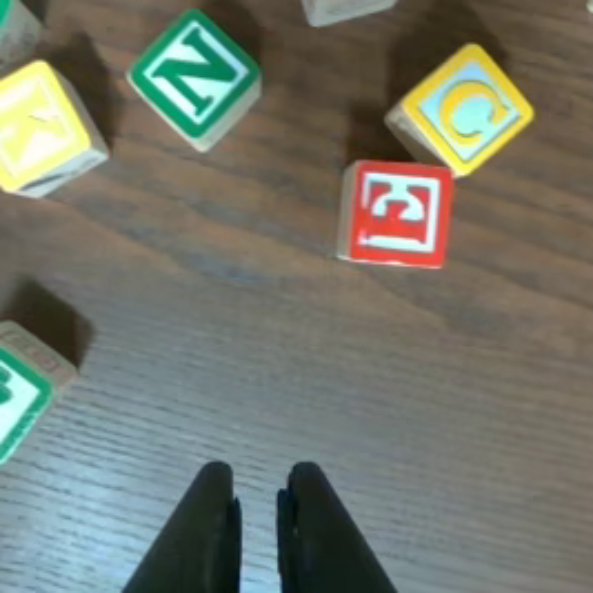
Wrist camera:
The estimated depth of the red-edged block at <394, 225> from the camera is 21.4 centimeters.
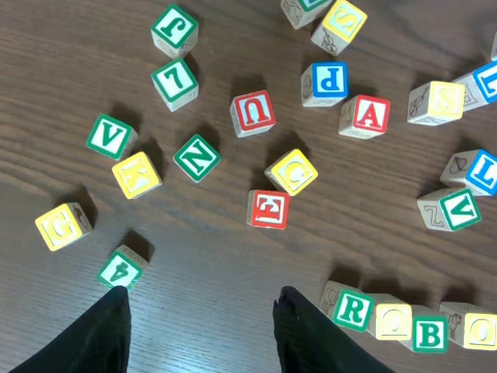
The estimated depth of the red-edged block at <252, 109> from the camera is 28.1 centimeters.
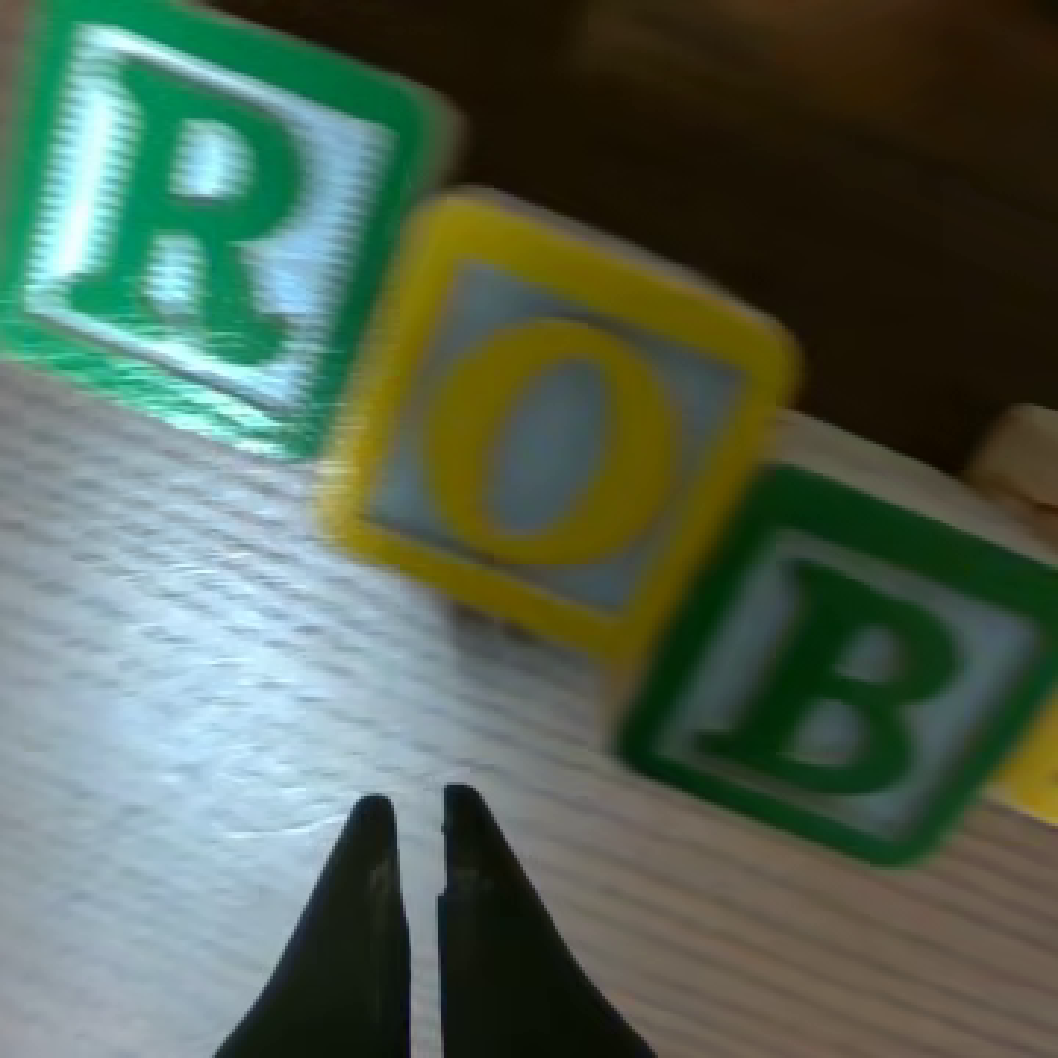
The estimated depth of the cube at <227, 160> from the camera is 7.0 centimeters.
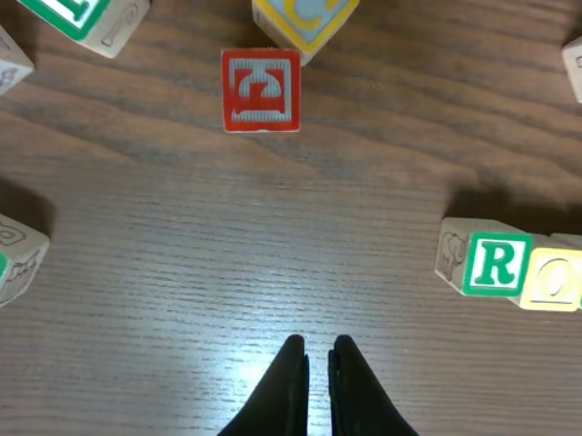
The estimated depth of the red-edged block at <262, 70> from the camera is 14.5 centimeters.
